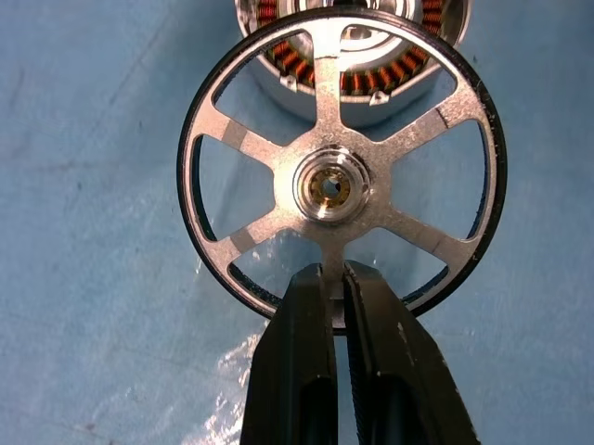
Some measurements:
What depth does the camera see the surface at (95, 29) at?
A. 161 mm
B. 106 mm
A
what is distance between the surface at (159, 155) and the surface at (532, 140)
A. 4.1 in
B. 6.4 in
B
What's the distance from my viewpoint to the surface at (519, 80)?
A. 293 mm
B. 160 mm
B
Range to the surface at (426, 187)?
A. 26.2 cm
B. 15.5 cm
B
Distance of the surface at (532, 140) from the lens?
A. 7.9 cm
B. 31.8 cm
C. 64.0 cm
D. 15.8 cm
D
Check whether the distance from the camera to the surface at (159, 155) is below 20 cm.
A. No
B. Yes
B
